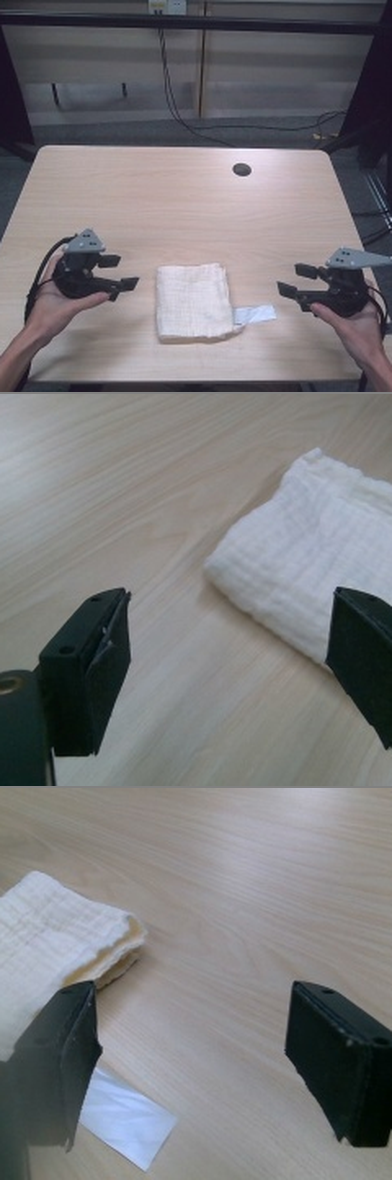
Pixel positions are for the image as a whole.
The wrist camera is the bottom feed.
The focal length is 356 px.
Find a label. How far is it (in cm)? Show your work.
Position in the image: (123, 1115)
Edge pixels: (105, 1143), (139, 1093)
Size in pixels = sqrt((139 - 105)^2 + (1143 - 1093)^2) = 60 px
Real size ≈ 2.8 cm
Depth = focal length * real size / size in pixels = 356 * 2.8 / 60 = 16.6 cm
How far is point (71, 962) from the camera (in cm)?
22.5
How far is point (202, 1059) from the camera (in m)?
0.191
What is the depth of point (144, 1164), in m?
0.162
